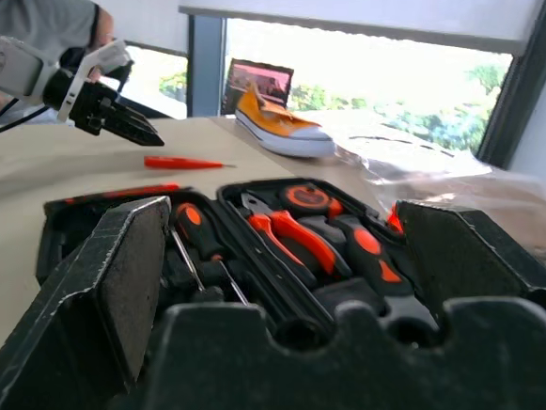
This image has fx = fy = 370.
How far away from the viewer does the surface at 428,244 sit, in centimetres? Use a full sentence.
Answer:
The surface at 428,244 sits 8.8 centimetres from the camera.
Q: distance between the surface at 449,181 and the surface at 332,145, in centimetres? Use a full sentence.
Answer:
From the surface at 449,181 to the surface at 332,145 it is 18.1 centimetres.
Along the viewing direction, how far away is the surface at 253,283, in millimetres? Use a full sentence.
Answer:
The surface at 253,283 is at a depth of 268 millimetres.
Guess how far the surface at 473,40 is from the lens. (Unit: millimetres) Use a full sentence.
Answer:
The z-distance from the camera to the surface at 473,40 is 615 millimetres.
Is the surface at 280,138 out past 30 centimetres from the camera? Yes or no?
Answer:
Yes.
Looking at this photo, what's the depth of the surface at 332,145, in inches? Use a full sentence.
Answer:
Measured from the camera, the surface at 332,145 is 23.0 inches away.
